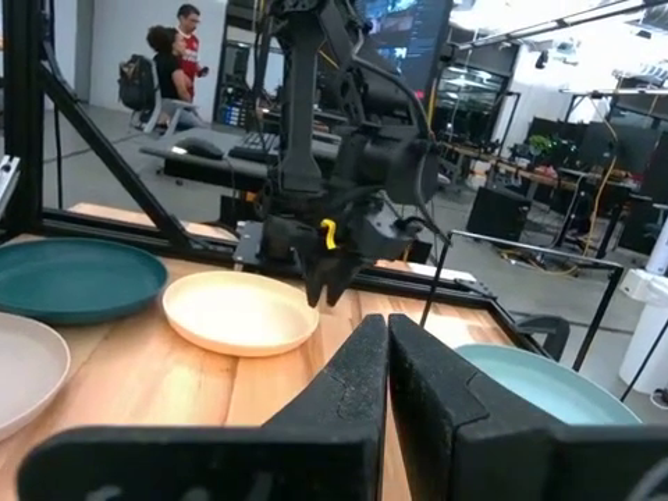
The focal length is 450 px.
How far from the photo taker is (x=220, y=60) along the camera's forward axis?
15.664 ft

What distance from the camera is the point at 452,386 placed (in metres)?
0.07

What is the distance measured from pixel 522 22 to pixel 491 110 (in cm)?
100.6

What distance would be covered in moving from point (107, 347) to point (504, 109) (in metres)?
5.28

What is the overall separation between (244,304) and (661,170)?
4.38m

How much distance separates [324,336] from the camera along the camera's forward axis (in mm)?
561

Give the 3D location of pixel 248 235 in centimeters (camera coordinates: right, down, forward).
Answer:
(-14.2, -2.4, 75.6)

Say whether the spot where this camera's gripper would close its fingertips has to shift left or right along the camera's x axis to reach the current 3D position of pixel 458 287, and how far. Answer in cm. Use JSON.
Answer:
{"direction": "right", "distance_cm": 20.9}

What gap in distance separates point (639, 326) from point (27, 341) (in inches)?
112.44

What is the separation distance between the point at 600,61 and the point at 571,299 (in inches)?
117.00

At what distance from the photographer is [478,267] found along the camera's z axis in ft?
11.35

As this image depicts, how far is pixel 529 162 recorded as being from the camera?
14.929ft

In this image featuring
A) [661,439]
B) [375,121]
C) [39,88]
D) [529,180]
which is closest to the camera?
[661,439]

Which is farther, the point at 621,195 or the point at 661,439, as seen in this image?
the point at 621,195

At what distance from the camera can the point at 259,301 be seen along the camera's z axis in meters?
0.61

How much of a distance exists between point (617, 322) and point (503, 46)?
3347mm

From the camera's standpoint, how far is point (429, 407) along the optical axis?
0.229 ft

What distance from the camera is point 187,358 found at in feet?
1.51

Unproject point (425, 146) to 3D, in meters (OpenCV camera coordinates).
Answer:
(0.090, -0.102, 0.438)

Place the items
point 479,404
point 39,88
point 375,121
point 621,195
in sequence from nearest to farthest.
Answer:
1. point 479,404
2. point 375,121
3. point 39,88
4. point 621,195

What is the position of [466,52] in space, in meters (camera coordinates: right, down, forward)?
(1.480, -2.204, 4.922)

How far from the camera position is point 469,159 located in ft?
16.04

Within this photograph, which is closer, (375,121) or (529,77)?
(375,121)

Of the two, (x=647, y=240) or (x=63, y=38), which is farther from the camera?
(x=63, y=38)

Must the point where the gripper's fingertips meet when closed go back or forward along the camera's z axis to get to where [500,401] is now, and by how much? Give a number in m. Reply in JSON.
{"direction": "back", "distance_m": 0.045}

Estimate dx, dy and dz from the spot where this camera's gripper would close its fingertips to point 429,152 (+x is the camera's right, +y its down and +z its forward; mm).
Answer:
(81, -117, 336)

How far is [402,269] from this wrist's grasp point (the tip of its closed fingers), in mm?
732
